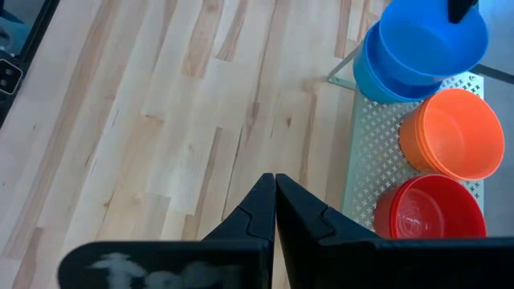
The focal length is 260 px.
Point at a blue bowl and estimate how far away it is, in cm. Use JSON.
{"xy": [432, 48], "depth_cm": 35.5}
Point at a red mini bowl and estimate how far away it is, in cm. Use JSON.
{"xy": [427, 209], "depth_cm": 34.5}
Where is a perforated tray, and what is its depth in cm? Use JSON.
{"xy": [381, 169], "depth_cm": 36.0}
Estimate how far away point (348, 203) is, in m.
0.341
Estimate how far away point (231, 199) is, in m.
0.447
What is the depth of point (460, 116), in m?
0.367
